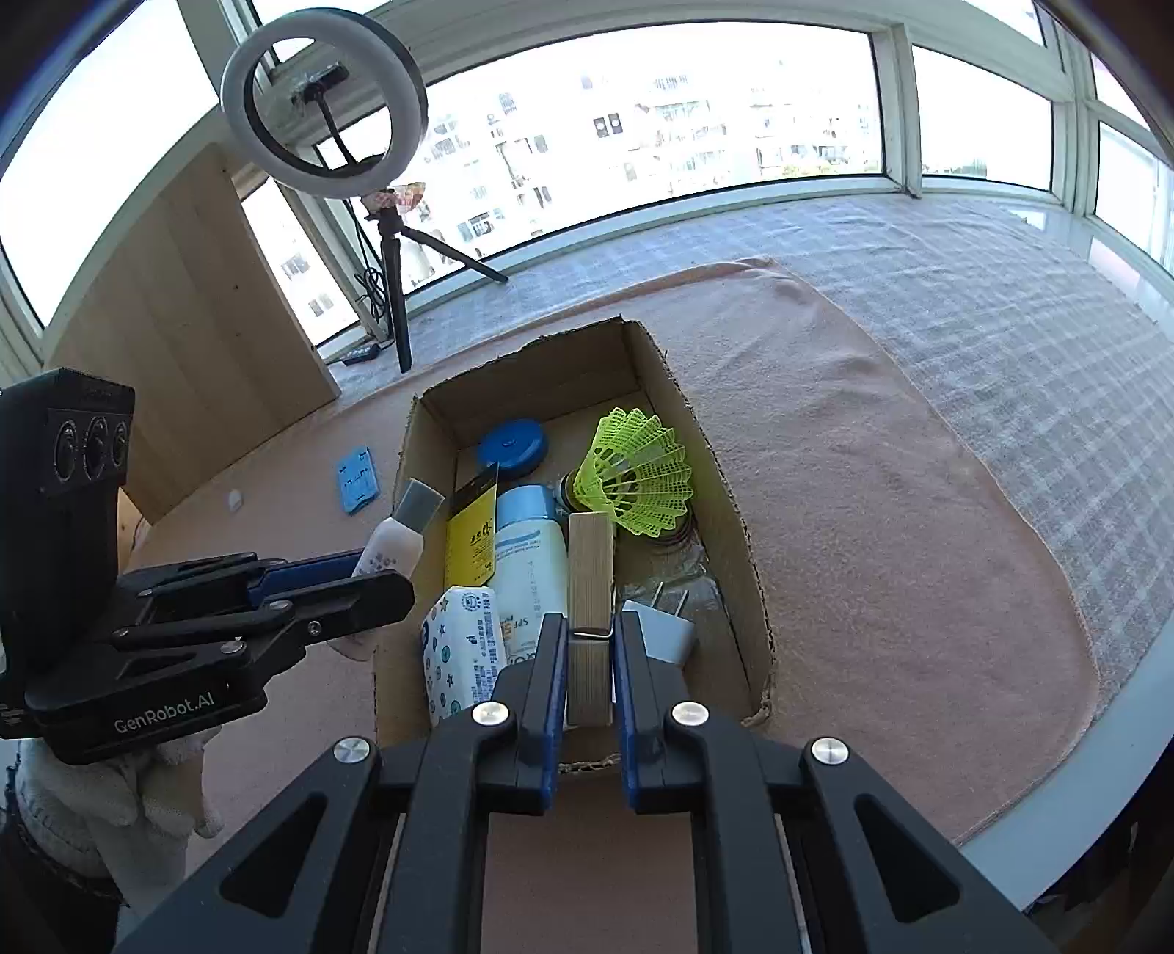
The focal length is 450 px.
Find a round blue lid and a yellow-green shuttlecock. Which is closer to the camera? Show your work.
Round blue lid: at (515, 445), depth ≈ 30.2 cm
Yellow-green shuttlecock: at (633, 475), depth ≈ 22.7 cm
Depths: 22.7 < 30.2
Answer: yellow-green shuttlecock
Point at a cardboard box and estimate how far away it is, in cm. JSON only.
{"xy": [564, 379], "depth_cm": 31.3}
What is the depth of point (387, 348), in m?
0.536
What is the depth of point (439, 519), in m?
0.285
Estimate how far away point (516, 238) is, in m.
0.553
